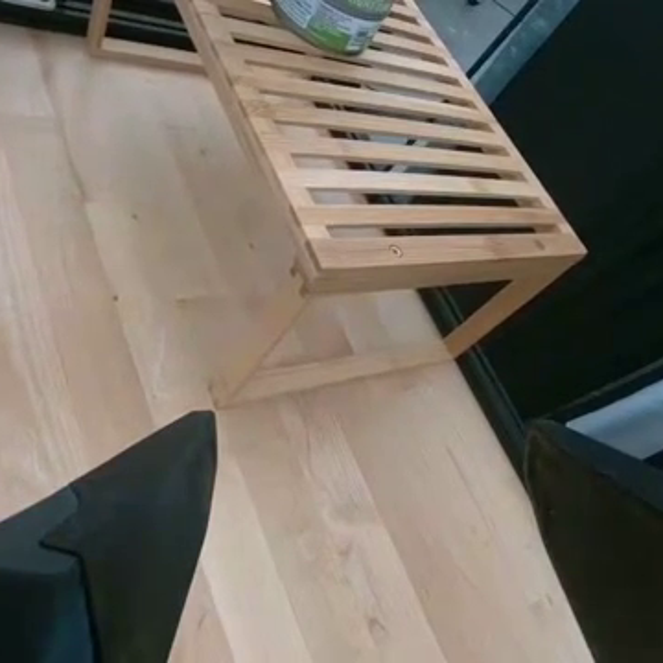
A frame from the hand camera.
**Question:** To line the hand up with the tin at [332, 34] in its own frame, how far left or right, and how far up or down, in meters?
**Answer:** Left 0.005 meters, up 0.107 meters.

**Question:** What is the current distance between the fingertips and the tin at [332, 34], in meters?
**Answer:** About 0.386 meters.

